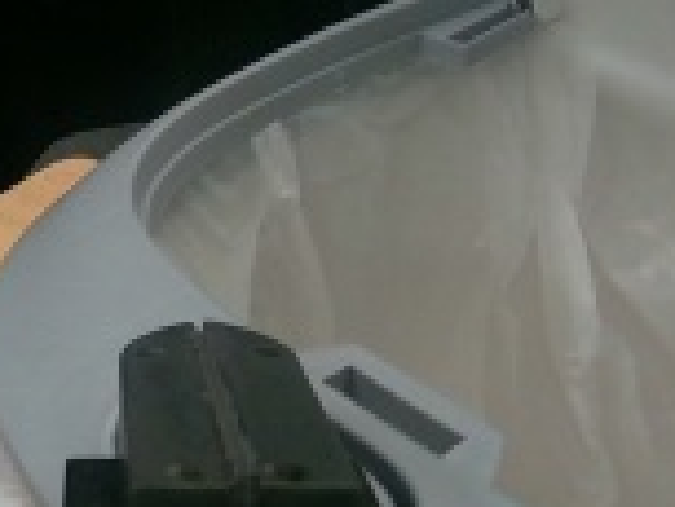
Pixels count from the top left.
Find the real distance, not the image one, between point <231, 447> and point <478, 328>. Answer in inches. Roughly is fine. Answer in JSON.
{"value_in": 8}
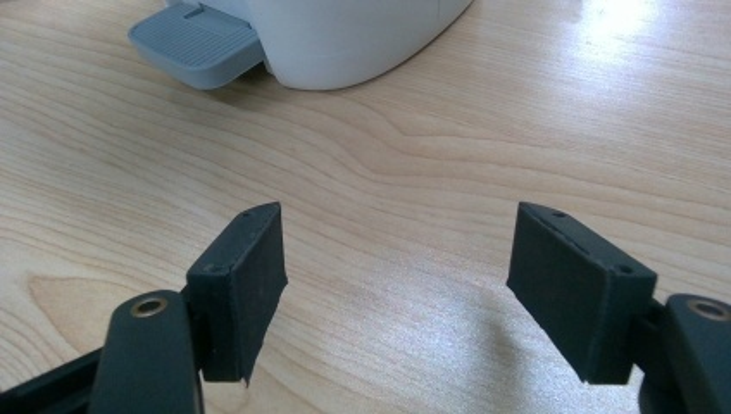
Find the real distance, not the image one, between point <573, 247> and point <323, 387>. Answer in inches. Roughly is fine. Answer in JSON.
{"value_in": 3}
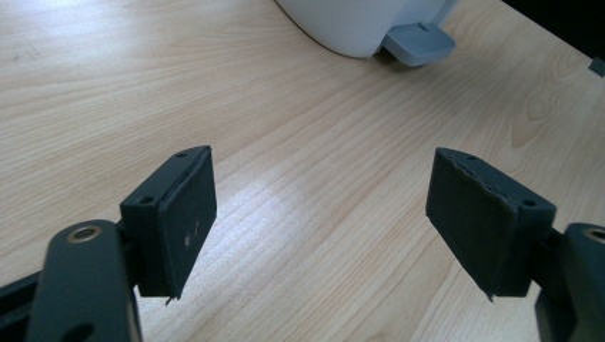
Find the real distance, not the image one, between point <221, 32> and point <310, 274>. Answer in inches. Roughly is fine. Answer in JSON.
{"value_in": 8}
